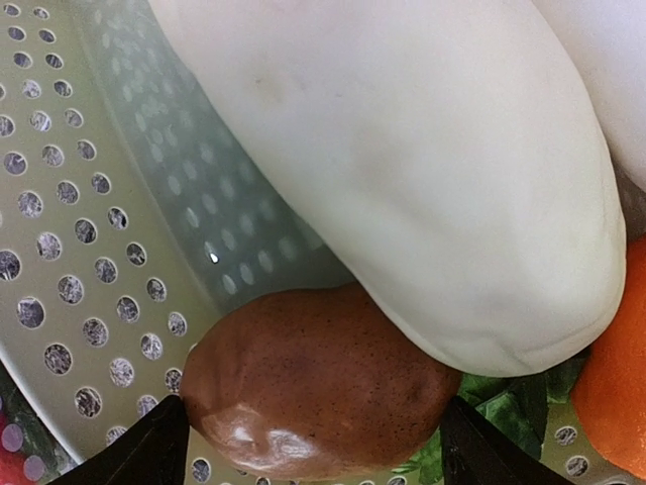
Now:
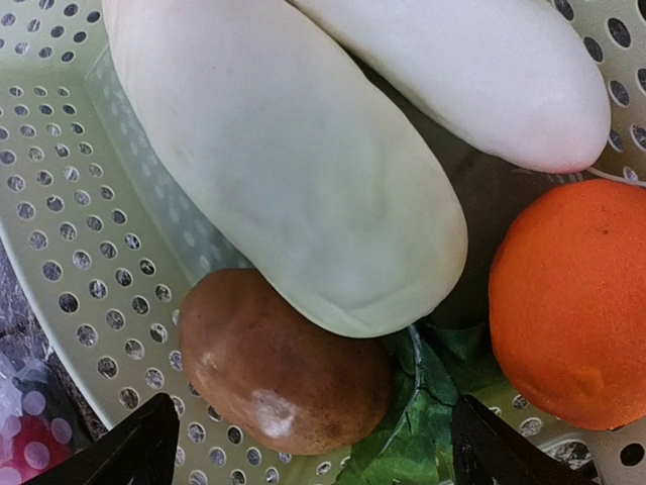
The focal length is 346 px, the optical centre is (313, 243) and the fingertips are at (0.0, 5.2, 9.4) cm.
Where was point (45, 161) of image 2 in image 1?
[7, 101]
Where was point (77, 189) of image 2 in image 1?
[47, 143]
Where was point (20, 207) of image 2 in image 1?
out of view
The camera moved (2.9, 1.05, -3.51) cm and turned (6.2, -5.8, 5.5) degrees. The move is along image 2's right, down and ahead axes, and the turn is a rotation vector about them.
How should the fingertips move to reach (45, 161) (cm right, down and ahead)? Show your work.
Match in image 1: (7, 101)
Lens distortion: too large to triangulate
Estimated depth ~ 13.1 cm
Right of the camera ~ -13.1 cm
Down from the camera ~ -4.0 cm
Offset = (right, down, depth) - fingertips = (-13.1, -4.0, 13.1) - (0.0, 5.2, 9.4) = (-13.1, -9.2, 3.7) cm
Between the fingers? no
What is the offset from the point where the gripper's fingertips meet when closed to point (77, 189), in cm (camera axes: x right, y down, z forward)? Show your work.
Match in image 1: (47, 143)
Lens distortion: too large to triangulate
Estimated depth ~ 14.1 cm
Right of the camera ~ -11.6 cm
Down from the camera ~ -2.6 cm
Offset = (right, down, depth) - fingertips = (-11.6, -2.6, 14.1) - (0.0, 5.2, 9.4) = (-11.6, -7.8, 4.7) cm
Between the fingers? no
